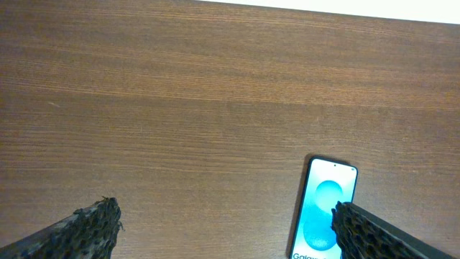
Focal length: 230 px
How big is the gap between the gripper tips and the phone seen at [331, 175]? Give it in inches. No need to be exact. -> 12 in
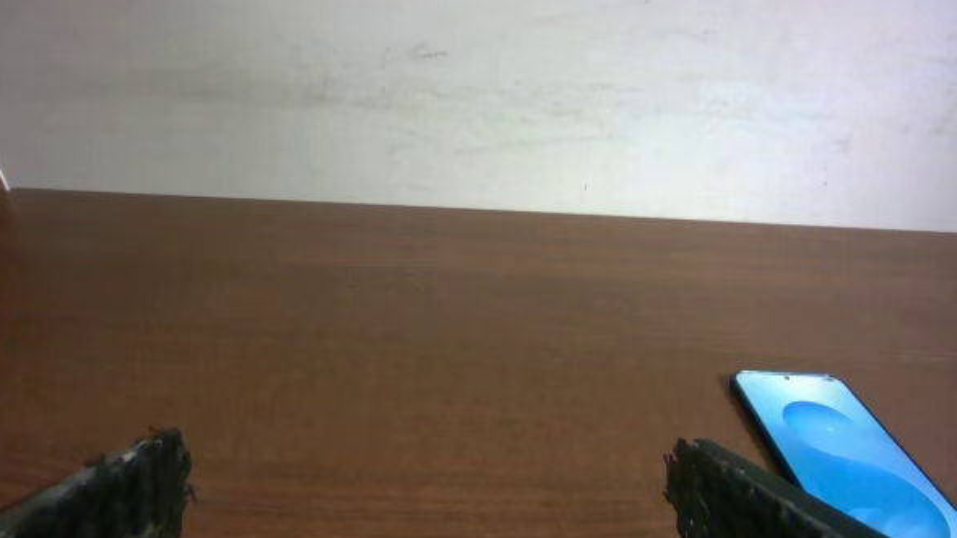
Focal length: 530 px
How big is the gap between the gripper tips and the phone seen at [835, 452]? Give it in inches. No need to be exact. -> 13 in
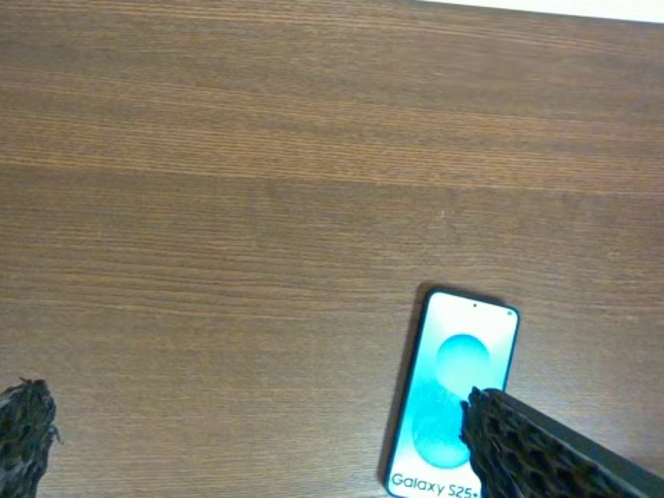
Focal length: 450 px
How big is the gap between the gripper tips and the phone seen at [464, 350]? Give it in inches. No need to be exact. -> 12 in
